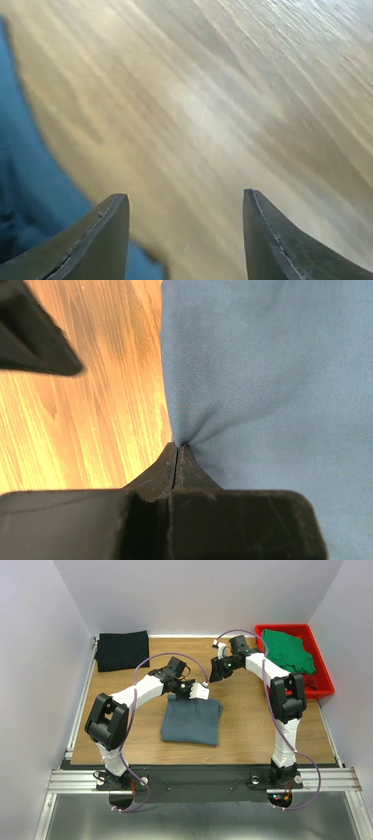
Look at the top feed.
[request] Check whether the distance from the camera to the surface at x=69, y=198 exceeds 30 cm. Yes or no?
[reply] No
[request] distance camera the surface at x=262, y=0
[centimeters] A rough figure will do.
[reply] 18 cm
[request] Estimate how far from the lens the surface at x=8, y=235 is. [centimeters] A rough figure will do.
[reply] 26 cm
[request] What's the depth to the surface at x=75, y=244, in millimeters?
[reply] 99 mm
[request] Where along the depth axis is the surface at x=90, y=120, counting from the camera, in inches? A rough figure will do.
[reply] 9 in
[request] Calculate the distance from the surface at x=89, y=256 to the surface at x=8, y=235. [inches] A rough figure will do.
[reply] 7 in
